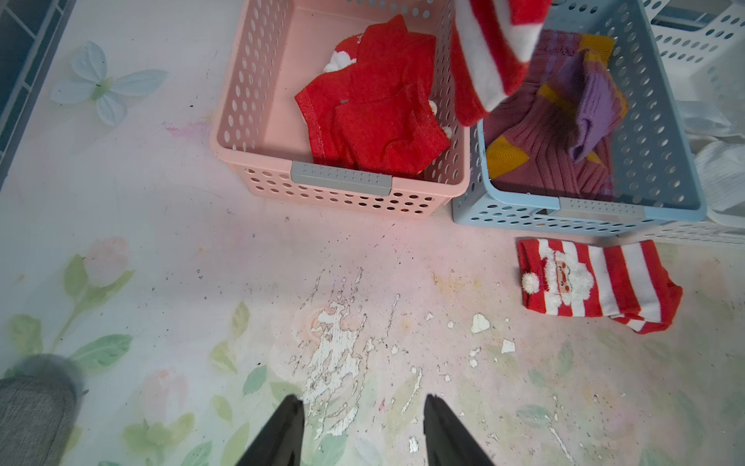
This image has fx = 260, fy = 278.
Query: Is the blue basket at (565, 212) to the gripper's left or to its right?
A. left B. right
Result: B
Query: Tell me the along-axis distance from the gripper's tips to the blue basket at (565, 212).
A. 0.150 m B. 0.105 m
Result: A
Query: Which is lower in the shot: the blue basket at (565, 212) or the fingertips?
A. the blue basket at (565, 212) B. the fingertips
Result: B
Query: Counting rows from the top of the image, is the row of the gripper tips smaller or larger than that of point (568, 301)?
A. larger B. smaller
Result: A
